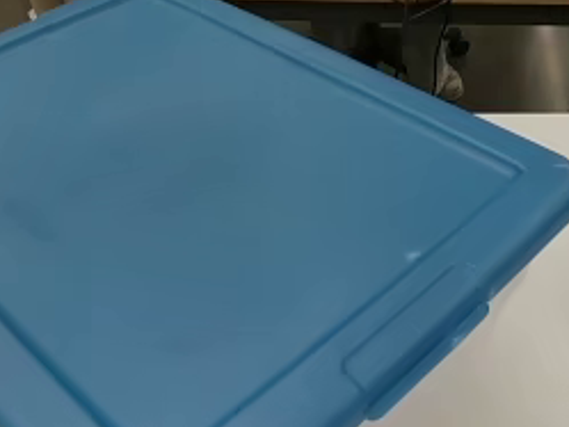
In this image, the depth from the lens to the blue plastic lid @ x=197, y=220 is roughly 14.5 in.
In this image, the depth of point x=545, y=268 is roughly 23.1 in.
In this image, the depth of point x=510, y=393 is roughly 20.0 in.
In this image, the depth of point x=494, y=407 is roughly 19.7 in.
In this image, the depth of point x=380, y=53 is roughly 83.1 in.
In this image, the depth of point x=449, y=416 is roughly 19.6 in.
